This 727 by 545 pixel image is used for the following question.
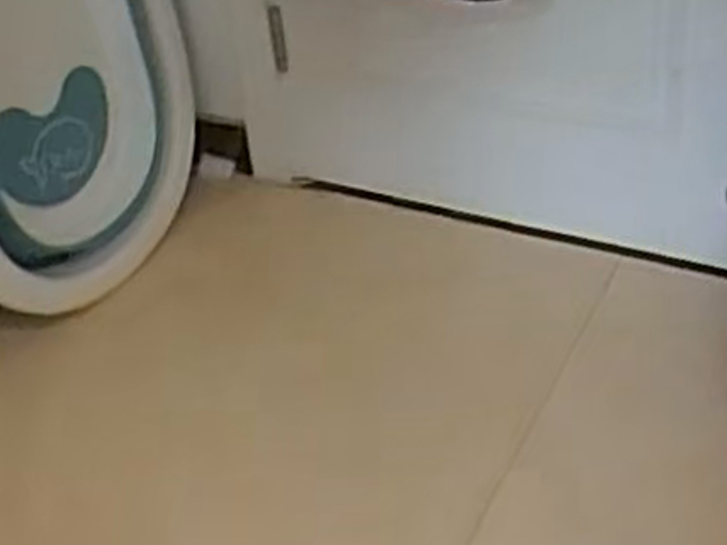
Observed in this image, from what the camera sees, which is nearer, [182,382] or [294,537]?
[294,537]

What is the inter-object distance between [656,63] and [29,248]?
816 mm

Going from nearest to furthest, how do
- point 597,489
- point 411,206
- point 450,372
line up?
point 597,489 → point 450,372 → point 411,206

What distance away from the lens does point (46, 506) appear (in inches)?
56.23

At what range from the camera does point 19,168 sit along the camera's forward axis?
1.53 meters

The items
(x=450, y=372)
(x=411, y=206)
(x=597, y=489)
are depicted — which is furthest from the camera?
(x=411, y=206)

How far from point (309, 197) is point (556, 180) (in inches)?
14.40

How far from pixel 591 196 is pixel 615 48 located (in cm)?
21.9

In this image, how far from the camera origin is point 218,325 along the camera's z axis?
1601 millimetres

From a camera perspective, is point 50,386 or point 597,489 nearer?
point 597,489

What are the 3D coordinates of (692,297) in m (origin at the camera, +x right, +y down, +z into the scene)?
(0.408, 0.030, 1.519)

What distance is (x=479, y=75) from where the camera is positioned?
1.53m

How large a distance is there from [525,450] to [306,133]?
57.5cm

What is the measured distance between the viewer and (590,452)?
4.586 ft

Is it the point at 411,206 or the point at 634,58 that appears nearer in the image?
the point at 634,58

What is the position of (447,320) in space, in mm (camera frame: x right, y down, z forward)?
(107, 59, 1556)

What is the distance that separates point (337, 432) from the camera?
148.3 cm

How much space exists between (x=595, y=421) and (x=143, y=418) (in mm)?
543

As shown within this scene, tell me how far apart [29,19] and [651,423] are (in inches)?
34.59

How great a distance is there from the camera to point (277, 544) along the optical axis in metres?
1.40

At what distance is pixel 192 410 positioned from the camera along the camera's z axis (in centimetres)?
152.6

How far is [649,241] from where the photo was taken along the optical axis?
1564 mm

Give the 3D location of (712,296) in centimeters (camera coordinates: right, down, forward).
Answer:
(43.2, 2.8, 151.3)
